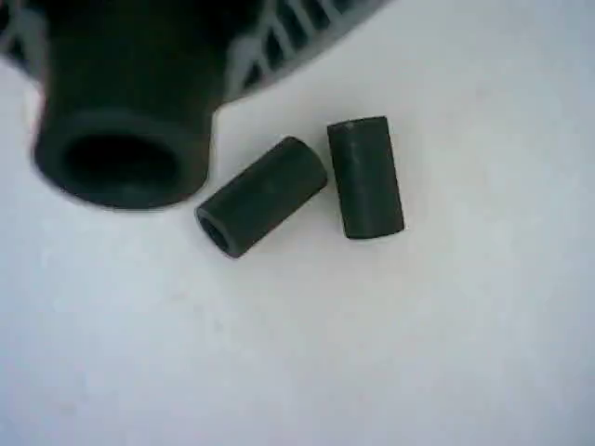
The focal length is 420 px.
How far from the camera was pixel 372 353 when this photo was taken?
25.3cm

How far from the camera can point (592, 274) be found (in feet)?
0.72

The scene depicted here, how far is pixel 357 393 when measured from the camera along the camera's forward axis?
0.836ft

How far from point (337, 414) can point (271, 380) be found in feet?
0.15

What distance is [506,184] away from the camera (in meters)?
0.23

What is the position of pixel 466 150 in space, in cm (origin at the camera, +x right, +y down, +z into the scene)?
(9.9, -3.7, 24.1)

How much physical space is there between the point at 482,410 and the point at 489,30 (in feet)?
0.69

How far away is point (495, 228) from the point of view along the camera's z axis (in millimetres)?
234

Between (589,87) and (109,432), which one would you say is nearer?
(589,87)

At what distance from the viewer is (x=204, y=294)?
29.1 centimetres

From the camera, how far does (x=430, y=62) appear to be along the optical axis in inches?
9.78

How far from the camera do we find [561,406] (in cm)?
22.1

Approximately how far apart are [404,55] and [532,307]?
159mm

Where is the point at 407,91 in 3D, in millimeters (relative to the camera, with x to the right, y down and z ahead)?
(69, -74, 252)

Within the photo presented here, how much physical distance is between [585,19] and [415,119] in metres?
0.10

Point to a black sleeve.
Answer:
(121, 149)
